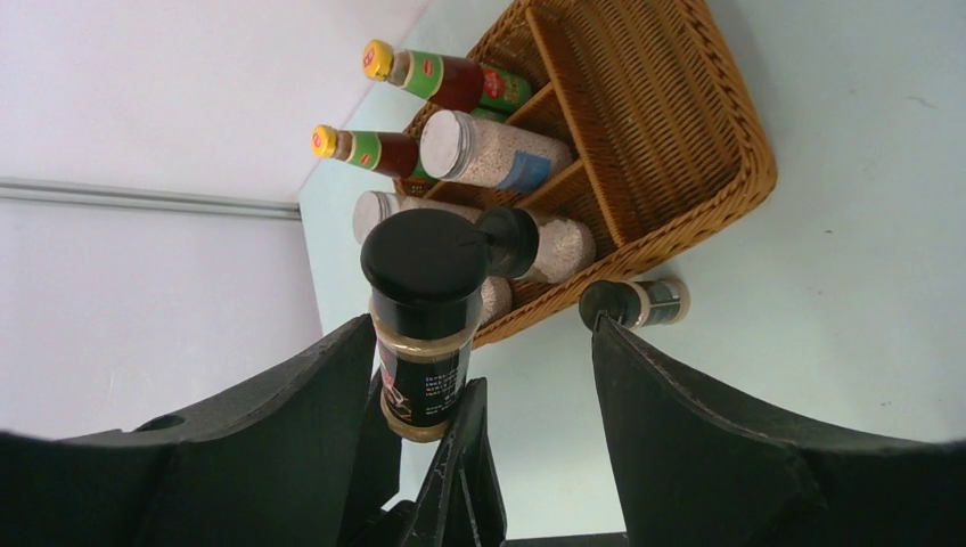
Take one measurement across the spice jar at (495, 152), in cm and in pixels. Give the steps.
Actual size ≈ 5.5 cm
Opposite edges: (490, 187), (501, 124)
Apparent size = √((501 - 490)² + (187 - 124)²) = 64 px
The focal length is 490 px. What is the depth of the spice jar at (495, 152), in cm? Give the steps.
Depth = focal length · actual size / apparent size = 490 · 5.5 / 64 = 42.1 cm
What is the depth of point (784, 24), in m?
0.361
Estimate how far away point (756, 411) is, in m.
0.080
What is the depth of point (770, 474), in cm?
5.8
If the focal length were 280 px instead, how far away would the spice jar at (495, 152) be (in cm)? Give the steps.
Depth = focal length · actual size / apparent size = 280 · 5.5 / 64 = 24.1 cm
